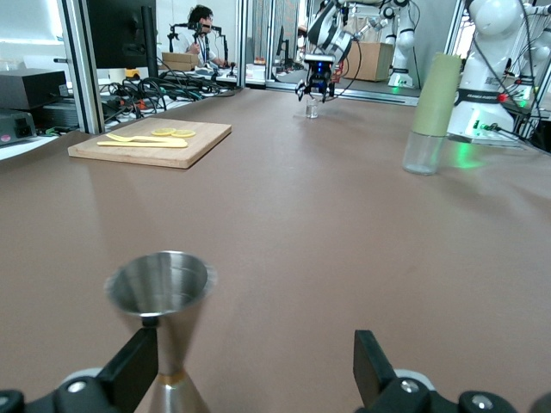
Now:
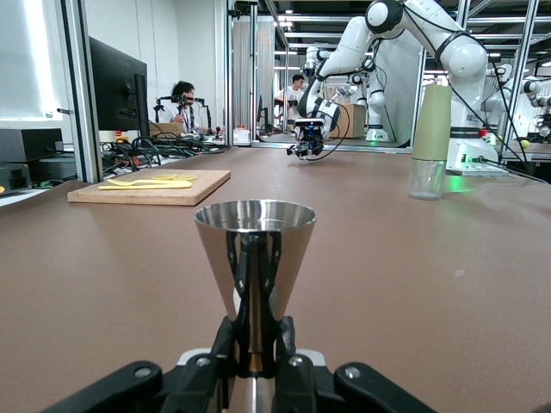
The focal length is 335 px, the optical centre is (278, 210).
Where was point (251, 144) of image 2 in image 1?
[266, 83]
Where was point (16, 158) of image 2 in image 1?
[20, 105]
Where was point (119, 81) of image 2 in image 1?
[125, 13]
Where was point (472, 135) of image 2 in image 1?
[489, 100]
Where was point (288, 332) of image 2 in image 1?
on the gripper
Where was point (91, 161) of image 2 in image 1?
[92, 111]
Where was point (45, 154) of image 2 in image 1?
[49, 99]
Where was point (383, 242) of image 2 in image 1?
[354, 227]
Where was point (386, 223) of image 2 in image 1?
[367, 203]
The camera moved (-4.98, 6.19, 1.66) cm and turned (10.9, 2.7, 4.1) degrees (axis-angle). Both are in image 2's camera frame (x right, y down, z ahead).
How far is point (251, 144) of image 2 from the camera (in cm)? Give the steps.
Match in image 1: (266, 83)
Lens distortion: small
With the camera's turn undone = (266, 83) rotated by (-10.9, -2.7, -4.1) degrees = (245, 153)
Parallax in y = 153 - 144 = 9 px, too small to triangulate
Depth by eye ≈ 246.6 cm
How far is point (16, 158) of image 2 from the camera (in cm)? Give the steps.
Match in image 1: (20, 105)
Lens distortion: small
With the camera's turn undone = (20, 105) rotated by (-10.9, -2.7, -4.1) degrees = (-1, 188)
Parallax in y = 188 - 158 = 30 px
Pixels from centre = 188 - 210 = -22 px
Depth = (focal length · move down - pixels from centre · move ahead) / parallax = (335 · 6.19 - (-22) · 1.66) / 30 = (2073.65 - (-36.52)) / 30 = 2110.17 / 30 = 70.3 cm
